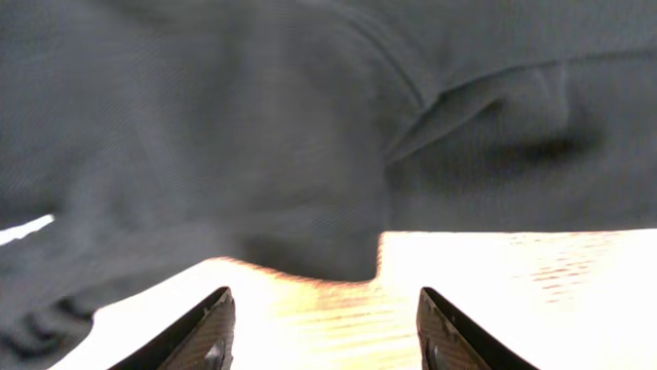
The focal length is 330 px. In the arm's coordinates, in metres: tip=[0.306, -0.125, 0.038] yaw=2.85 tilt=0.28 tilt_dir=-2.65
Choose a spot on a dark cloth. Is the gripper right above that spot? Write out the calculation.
Dark cloth: at (249, 130)
Spot straight below the gripper: (303, 235)
Gap right in the image ~ -0.021 m
Gap up in the image ~ 0.045 m
Image right, in the arm's axes = (cos(yaw), sin(yaw)) = (cos(2.85), sin(2.85)) = (-0.958, 0.287)
Image up, in the arm's axes = (-sin(yaw), cos(yaw)) = (-0.287, -0.958)
Move = gap right * image right + gap up * image up = -0.021 * (-0.958, 0.287) + 0.045 * (-0.287, -0.958) = (0.007, -0.049) m
Target = tip + move = (0.306, -0.125) + (0.007, -0.049) = (0.313, -0.174) m
Length of the move = sqrt(0.007**2 + (-0.049)**2) = 0.049 m
Lined up (within 0.02 m)? 0.049 >= 0.02, so no
